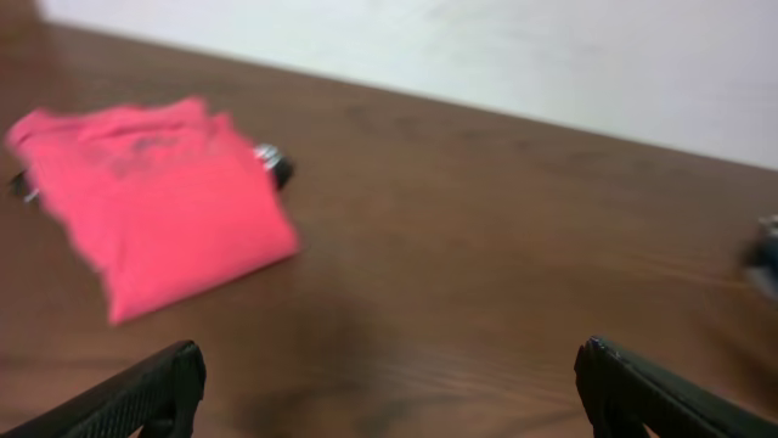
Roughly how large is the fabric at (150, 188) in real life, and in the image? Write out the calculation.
Real size ≈ 19.0 cm
Edges: (63, 224), (250, 147)
Size in the image = √((250 - 63)² + (224 - 147)²) = 202 px
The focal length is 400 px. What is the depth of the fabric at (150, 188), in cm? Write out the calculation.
Distance = focal length × real size / size in the image = 400 × 19.0 / 202 = 37.6 cm
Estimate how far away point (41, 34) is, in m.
0.617
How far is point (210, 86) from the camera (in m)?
0.608
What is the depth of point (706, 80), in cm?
67.9
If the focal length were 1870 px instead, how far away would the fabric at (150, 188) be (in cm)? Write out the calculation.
Distance = focal length × real size / size in the image = 1870 × 19.0 / 202 = 175.9 cm
